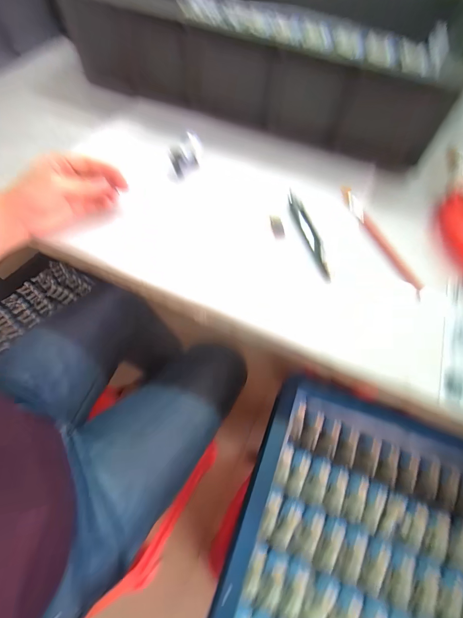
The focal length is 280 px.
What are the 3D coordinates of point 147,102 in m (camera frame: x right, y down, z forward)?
(-0.143, -0.350, 0.481)

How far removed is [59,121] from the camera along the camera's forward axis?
0.455 meters

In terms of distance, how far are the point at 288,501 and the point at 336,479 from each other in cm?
7.7

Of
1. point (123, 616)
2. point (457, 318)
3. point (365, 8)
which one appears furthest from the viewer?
point (123, 616)

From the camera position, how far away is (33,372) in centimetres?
43.7

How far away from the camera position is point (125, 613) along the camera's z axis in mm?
728

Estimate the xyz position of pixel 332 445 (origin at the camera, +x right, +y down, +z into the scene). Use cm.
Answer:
(15.5, 20.9, 43.3)

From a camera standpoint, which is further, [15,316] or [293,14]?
[15,316]

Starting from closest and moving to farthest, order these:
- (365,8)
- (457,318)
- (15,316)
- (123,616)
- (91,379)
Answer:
(457,318) < (91,379) < (365,8) < (123,616) < (15,316)

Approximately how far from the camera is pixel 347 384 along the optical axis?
0.925 feet

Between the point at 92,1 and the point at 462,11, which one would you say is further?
the point at 462,11

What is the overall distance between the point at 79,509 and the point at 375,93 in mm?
630

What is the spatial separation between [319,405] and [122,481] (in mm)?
311

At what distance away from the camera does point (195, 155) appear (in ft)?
1.306

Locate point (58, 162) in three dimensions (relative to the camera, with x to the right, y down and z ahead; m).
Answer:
(-0.191, -0.161, 0.312)

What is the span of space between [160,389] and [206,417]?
0.277ft

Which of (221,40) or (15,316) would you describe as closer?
(221,40)

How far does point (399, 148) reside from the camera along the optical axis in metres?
0.384

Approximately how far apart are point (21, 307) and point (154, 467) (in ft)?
3.239

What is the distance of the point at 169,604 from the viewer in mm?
727

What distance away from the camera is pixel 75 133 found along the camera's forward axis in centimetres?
45.2

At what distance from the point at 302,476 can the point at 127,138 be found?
0.581 m

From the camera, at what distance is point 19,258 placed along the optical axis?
1082 millimetres
